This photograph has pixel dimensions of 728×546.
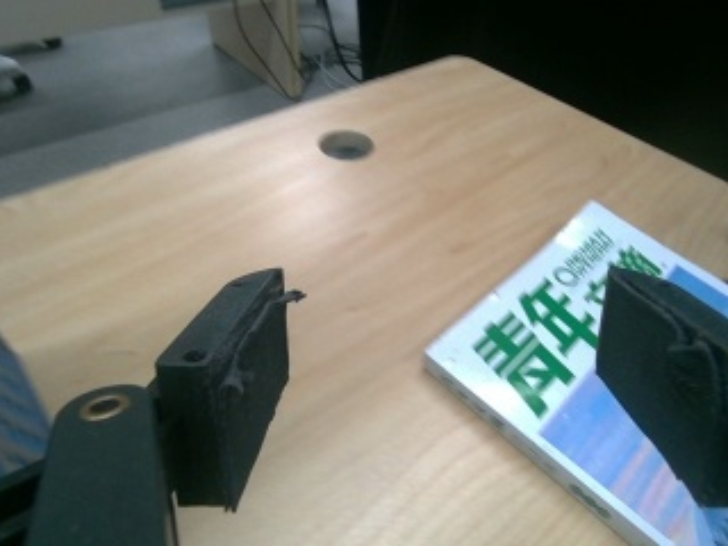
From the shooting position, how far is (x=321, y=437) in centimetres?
25.5

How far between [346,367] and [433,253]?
0.114 m

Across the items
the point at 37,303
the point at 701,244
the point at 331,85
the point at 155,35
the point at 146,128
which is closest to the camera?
the point at 37,303

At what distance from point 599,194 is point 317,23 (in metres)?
1.800

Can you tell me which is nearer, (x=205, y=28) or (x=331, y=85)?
(x=331, y=85)

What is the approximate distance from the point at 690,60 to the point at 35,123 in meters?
1.803

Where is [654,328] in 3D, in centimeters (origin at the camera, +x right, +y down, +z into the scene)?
(4.9, 0.9, 8.0)

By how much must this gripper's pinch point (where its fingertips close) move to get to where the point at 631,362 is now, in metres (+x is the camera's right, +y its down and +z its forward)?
(0.032, 0.009, -0.026)

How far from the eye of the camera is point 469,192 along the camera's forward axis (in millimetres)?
406

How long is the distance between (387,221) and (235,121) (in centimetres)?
139.4

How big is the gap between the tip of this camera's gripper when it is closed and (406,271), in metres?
0.227

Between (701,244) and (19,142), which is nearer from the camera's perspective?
(701,244)

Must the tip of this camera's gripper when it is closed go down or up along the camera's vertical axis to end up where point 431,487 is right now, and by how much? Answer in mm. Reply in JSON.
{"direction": "down", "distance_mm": 97}

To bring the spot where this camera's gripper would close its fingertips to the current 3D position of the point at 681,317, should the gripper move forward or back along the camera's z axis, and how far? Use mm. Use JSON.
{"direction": "back", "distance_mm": 38}

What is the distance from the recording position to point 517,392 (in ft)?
0.842

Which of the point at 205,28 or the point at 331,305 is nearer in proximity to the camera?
the point at 331,305

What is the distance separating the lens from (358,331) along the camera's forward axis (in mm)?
303

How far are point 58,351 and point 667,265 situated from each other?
384 millimetres

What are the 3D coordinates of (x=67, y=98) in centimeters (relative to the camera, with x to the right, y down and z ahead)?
(-97.4, -57.3, 167.2)

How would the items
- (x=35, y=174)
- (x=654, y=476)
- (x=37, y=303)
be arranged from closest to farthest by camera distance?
(x=654, y=476)
(x=37, y=303)
(x=35, y=174)

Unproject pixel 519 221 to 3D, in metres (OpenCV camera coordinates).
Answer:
(0.123, -0.040, 0.383)

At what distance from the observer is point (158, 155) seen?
42.4cm

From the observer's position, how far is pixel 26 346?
11.31 inches

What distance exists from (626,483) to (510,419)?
5.9cm

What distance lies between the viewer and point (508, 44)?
1.461 m

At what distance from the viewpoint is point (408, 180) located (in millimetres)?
414

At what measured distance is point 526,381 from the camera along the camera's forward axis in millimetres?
262
